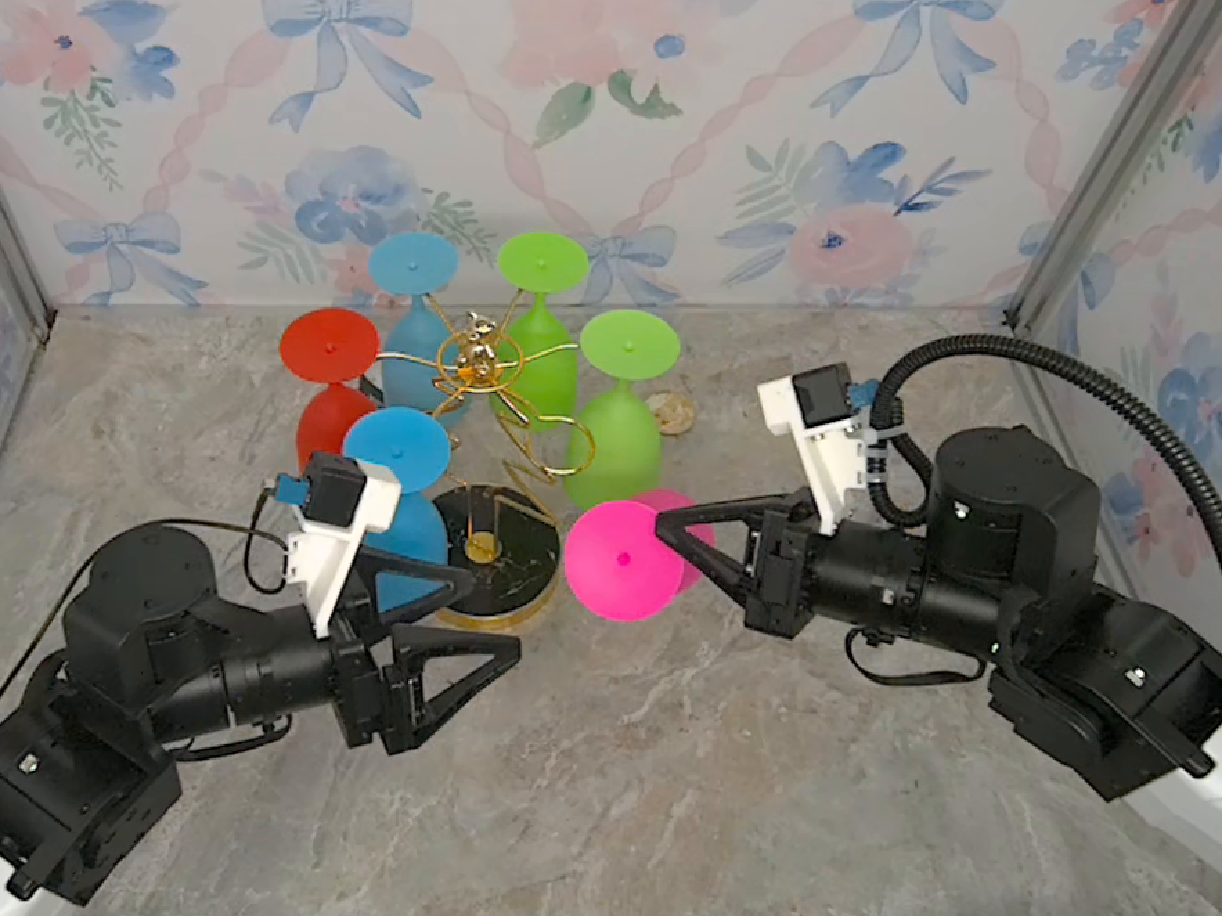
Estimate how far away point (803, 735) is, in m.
0.915
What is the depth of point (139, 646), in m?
0.461
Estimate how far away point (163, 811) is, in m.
0.500
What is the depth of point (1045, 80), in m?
1.037
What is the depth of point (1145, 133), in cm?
103.8
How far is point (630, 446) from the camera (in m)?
0.836
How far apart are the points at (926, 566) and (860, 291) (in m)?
0.787
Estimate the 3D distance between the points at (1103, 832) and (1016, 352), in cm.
60.7
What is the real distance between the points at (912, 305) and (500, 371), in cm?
70.9
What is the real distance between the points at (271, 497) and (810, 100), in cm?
78.3
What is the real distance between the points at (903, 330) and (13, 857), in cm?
109.1
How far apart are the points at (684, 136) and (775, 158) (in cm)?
10.8
